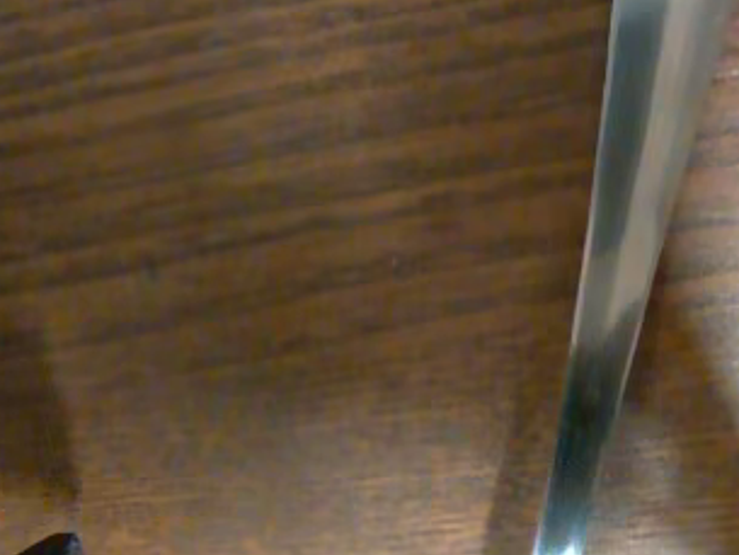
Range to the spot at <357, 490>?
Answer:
0.104 meters
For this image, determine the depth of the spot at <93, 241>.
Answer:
0.101 meters
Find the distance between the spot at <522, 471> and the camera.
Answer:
0.099 meters
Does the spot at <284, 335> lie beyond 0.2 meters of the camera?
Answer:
nope
